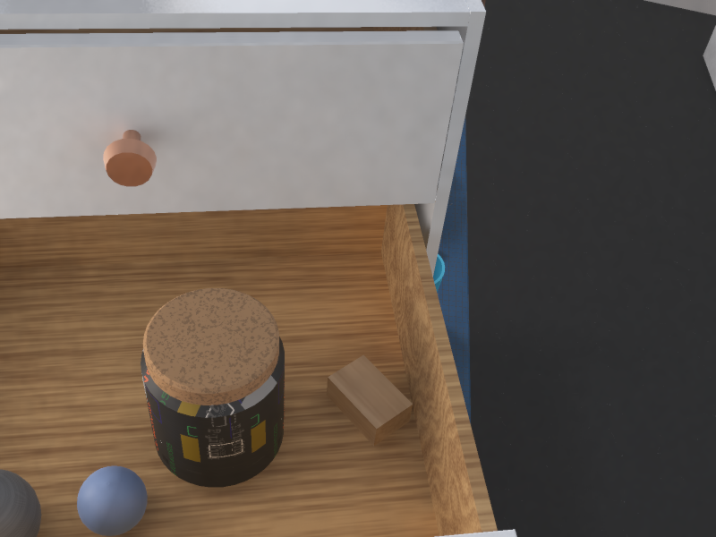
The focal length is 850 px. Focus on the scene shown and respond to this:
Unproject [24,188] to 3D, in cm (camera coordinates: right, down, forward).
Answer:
(-19.1, -4.6, 48.9)

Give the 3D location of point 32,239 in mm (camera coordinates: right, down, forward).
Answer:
(-239, -21, 628)

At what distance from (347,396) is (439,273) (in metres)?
0.392

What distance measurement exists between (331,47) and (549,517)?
1.396 metres

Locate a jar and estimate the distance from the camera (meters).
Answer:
(215, 386), 0.462 meters

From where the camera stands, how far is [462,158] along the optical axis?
1.204 meters

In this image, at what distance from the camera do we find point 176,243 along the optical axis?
2.132 feet

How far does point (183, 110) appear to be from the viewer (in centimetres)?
46.4

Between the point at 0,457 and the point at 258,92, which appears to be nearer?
the point at 258,92

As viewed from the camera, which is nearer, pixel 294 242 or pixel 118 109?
pixel 118 109

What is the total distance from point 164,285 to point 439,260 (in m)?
0.375

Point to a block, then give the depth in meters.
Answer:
(369, 399), 0.563 meters

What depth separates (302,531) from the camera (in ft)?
1.702

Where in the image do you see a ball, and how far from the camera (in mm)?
(112, 500), 484 mm

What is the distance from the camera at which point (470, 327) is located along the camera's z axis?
1963 millimetres

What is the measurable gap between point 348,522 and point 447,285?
0.541 m

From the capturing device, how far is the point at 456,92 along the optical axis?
49.3 cm

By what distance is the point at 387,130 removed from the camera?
1.613ft

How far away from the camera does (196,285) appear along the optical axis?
2.124 feet

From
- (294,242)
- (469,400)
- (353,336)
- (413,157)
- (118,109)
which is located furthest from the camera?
(469,400)
